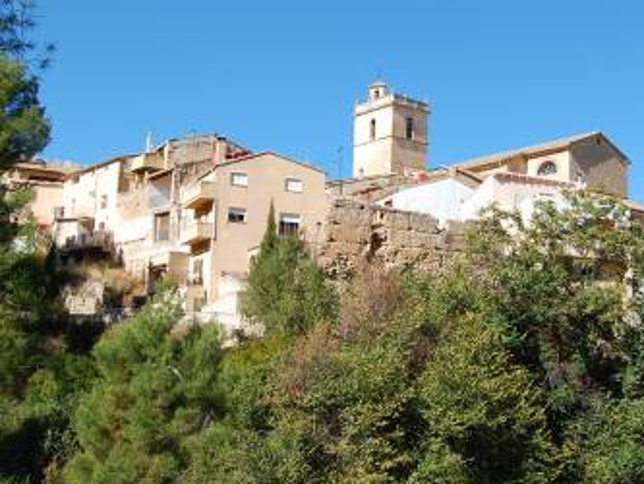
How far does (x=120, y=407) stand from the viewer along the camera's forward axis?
1429 centimetres

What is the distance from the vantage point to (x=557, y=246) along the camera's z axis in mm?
16594

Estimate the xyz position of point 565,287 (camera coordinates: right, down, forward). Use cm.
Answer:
(372, 70, 1640)

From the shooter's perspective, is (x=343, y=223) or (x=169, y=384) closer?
(x=169, y=384)

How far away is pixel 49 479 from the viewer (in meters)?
16.7

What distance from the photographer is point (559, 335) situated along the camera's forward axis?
16219mm

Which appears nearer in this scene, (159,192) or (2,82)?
(2,82)

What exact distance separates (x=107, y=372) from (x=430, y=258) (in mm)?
6824

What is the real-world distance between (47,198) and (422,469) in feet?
105

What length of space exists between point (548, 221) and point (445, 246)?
3017 millimetres

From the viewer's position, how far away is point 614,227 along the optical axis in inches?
666

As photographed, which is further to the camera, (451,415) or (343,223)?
(343,223)

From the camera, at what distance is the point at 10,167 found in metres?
19.0

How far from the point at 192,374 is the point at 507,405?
4.19 meters

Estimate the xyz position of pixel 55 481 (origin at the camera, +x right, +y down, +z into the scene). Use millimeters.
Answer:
(-3997, 3582, 16779)

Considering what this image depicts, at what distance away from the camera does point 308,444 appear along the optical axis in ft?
43.5

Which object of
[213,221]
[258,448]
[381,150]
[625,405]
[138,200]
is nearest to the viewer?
[258,448]

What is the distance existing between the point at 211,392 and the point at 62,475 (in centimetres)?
359

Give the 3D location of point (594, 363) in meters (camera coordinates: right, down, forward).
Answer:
(4.16, 1.85, 16.37)

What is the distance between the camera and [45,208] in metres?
42.5

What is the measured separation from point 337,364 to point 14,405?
6559 mm

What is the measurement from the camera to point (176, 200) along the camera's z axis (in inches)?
1348

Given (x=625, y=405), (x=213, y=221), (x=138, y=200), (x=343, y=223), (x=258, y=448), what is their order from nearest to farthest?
(x=258, y=448)
(x=625, y=405)
(x=343, y=223)
(x=213, y=221)
(x=138, y=200)
